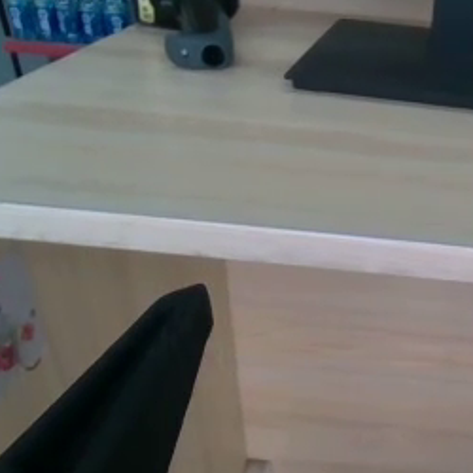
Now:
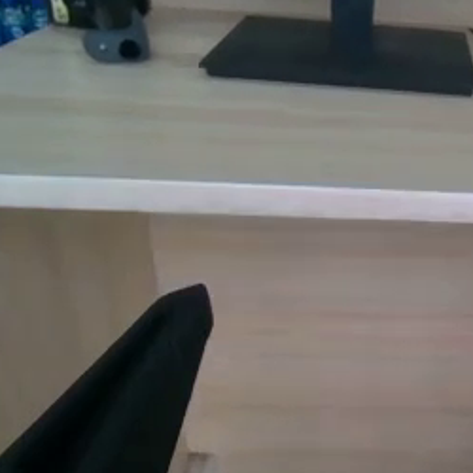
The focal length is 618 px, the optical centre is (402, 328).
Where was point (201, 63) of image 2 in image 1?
[287, 73]
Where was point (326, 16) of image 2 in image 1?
[426, 21]
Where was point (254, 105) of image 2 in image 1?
[342, 127]
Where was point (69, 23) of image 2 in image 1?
[154, 23]
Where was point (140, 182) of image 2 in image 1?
[206, 224]
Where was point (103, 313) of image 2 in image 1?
hidden
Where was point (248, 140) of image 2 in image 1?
[332, 173]
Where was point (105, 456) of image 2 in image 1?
on the gripper
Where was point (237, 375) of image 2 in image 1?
[302, 387]
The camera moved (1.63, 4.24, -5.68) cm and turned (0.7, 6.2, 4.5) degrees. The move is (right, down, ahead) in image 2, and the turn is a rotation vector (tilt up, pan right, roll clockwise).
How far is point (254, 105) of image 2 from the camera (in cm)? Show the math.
In image 1: (342, 127)
Lens distortion: small
With the camera's turn undone = (342, 127) rotated by (-0.7, -6.2, -4.5) degrees = (258, 140)
Parallax in y = 140 - 105 = 35 px
Pixels from centre = 140 - 328 = -188 px
Depth = (focal length * move down - pixels from centre * move ahead) / parallax = (618 * 4.24 - (-188) * (-5.68)) / 35 = (2620.32 - 1067.84) / 35 = 1552.48 / 35 = 44.4 cm
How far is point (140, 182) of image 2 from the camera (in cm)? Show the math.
In image 1: (206, 224)
Lens distortion: small
With the camera's turn undone = (206, 224) rotated by (-0.7, -6.2, -4.5) degrees = (122, 247)
Parallax in y = 247 - 182 = 65 px
Pixels from centre = 247 - 328 = -81 px
Depth = (focal length * move down - pixels from centre * move ahead) / parallax = (618 * 4.24 - (-81) * (-5.68)) / 65 = (2620.32 - 460.08) / 65 = 2160.24 / 65 = 33.2 cm
